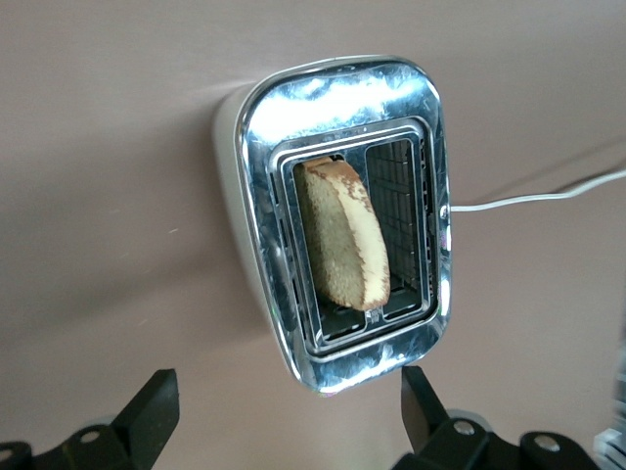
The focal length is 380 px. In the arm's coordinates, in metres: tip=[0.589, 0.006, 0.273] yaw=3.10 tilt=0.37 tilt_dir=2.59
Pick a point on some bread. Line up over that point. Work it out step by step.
Bread: pixel (341, 240)
Going straight down, the gripper lands at: (222, 222)
Offset right in the picture ≈ 0.054 m
Offset up in the picture ≈ 0.034 m, after correcting for the viewing angle (in raw pixels, the point is below the landing spot)
Picture right, in the arm's axes = (cos(yaw), sin(yaw)) = (cos(3.10), sin(3.10)) = (-0.999, 0.042)
Picture up, in the arm's axes = (-sin(yaw), cos(yaw)) = (-0.042, -0.999)
Move = offset right · picture right + offset up · picture up = 0.054 · (-0.999, 0.042) + 0.034 · (-0.042, -0.999) = (-0.055, -0.032) m
Target = tip + move = (0.589, 0.006) + (-0.055, -0.032) = (0.534, -0.026) m
Length of the move = √((-0.055)² + (-0.032)²) = 0.064 m
Already lined up (within 0.02 m)? 0.064 ≥ 0.02, so no
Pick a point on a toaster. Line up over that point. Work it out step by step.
Toaster: pixel (341, 92)
Going straight down, the gripper lands at: (222, 222)
Offset right in the picture ≈ 0.063 m
Offset up in the picture ≈ 0.122 m
Picture right, in the arm's axes = (cos(yaw), sin(yaw)) = (cos(3.10), sin(3.10)) = (-0.999, 0.042)
Picture up, in the arm's axes = (-sin(yaw), cos(yaw)) = (-0.042, -0.999)
Move = offset right · picture right + offset up · picture up = 0.063 · (-0.999, 0.042) + 0.122 · (-0.042, -0.999) = (-0.068, -0.119) m
Target = tip + move = (0.589, 0.006) + (-0.068, -0.119) = (0.521, -0.113) m
Length of the move = √((-0.068)² + (-0.119)²) = 0.137 m
Already lined up (within 0.02 m)? 0.137 ≥ 0.02, so no
